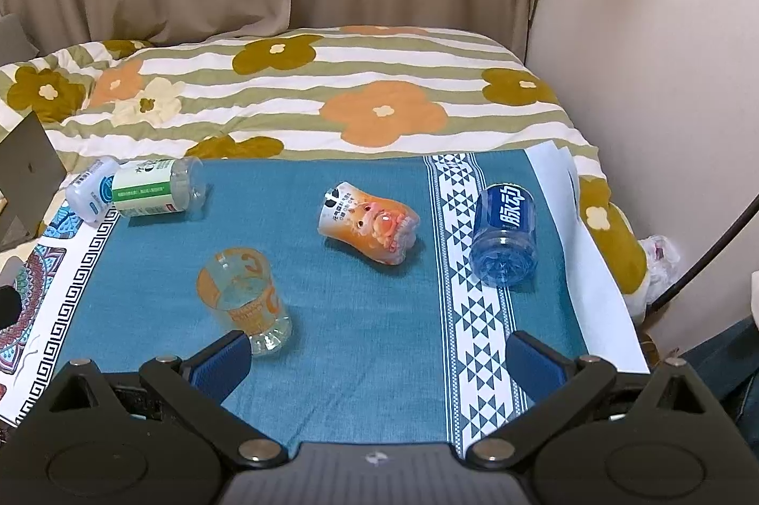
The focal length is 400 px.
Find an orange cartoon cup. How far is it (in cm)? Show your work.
Pixel: (369, 224)
Edge pixels: (321, 206), (415, 242)
Apparent span = √((415 - 321)² + (242 - 206)²) = 101 px
Real span ≈ 9.6 cm
Distance from the camera = focal length × real span / apparent span = 400 × 9.6 / 101 = 38.0 cm
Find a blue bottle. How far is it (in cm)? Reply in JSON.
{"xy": [504, 235], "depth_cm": 34.3}
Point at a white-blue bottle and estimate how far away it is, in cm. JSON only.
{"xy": [89, 189], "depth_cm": 39.8}
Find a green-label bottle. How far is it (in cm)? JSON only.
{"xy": [156, 187], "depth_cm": 39.4}
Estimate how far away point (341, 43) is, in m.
1.094
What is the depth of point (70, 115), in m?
0.975
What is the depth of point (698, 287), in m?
0.622
